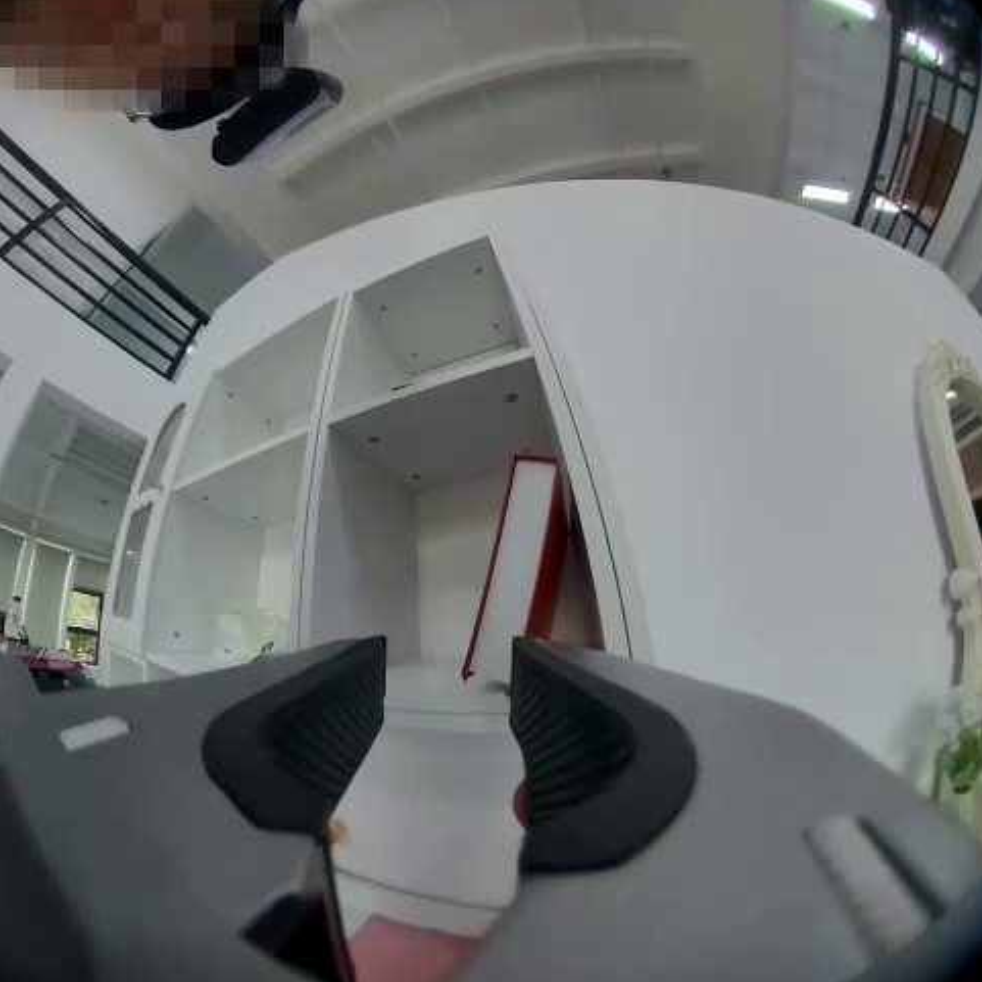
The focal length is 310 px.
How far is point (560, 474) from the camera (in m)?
0.230
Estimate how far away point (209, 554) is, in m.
0.541
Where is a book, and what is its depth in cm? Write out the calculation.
Location: (525, 560)
Opposite edges: (499, 679), (553, 458)
Span in the image = √((553 − 499)² + (679 − 458)²) = 228 px
True span ≈ 16.2 cm
Distance = focal length × true span / span in the image = 310 × 16.2 / 228 = 22.0 cm
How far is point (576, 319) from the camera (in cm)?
57.6
